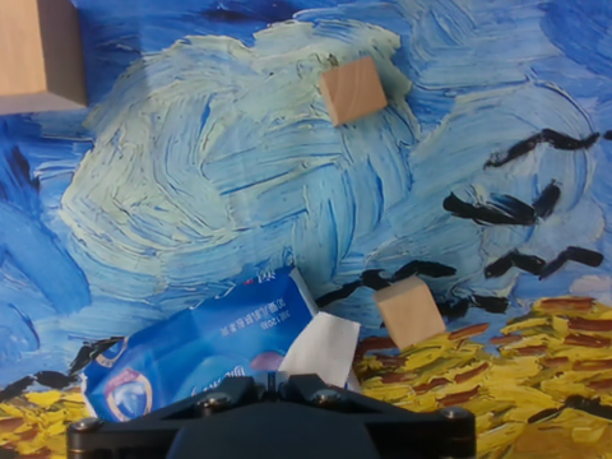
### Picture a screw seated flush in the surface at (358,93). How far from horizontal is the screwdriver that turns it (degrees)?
about 86°

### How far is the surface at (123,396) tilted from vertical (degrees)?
about 70°

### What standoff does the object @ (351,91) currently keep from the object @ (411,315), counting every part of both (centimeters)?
about 10 centimetres

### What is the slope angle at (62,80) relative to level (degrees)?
about 88°

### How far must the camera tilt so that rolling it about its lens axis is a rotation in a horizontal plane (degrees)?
about 6°

